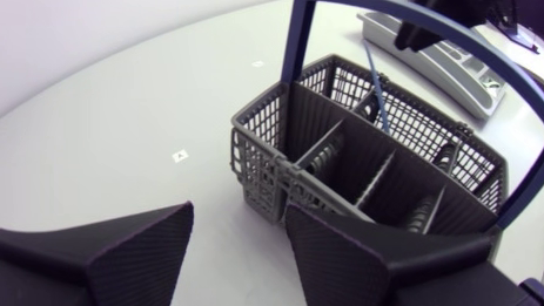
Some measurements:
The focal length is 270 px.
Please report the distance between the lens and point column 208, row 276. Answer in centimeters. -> Looks like 23.0 cm.
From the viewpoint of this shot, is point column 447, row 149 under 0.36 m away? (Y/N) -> Y
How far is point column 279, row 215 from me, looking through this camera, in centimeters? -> Close to 24.6 cm.
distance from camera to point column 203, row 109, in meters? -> Approximately 0.378 m.
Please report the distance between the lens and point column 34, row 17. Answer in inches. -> Roughly 12.5 in.
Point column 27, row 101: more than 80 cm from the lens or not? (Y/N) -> N
